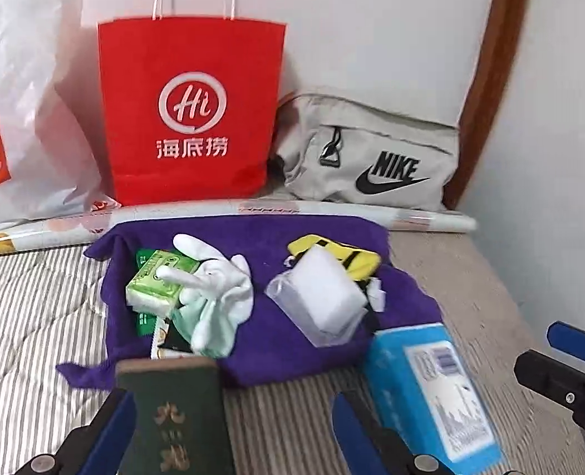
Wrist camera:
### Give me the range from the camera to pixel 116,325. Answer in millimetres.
Depth: 267 mm.

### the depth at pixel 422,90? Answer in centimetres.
Roughly 64.2 cm.

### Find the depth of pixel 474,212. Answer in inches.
Maybe 29.5 in.

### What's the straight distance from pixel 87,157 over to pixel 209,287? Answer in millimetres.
Somewhere around 269 mm.

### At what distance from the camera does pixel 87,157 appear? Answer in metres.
The depth is 0.396 m.

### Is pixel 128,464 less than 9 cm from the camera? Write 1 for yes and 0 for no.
0

